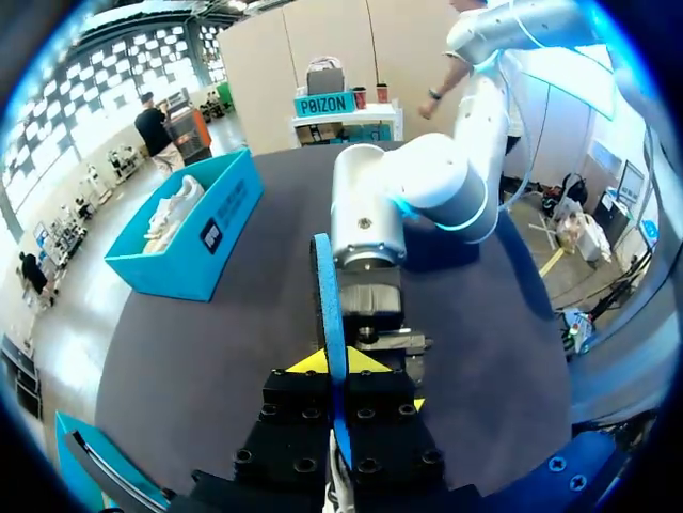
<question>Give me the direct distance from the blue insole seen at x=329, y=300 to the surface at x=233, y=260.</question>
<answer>approx. 40.2 cm</answer>
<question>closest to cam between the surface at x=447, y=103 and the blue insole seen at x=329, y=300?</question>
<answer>the blue insole seen at x=329, y=300</answer>
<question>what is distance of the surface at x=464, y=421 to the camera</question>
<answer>approx. 20.3 cm</answer>
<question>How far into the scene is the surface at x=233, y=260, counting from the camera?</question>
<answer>approx. 43.5 cm</answer>
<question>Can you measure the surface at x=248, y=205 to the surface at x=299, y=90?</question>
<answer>approx. 132.3 cm</answer>
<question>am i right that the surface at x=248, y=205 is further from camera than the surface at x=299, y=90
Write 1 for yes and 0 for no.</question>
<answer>0</answer>
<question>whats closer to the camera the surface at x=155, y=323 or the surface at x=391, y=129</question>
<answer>the surface at x=155, y=323</answer>
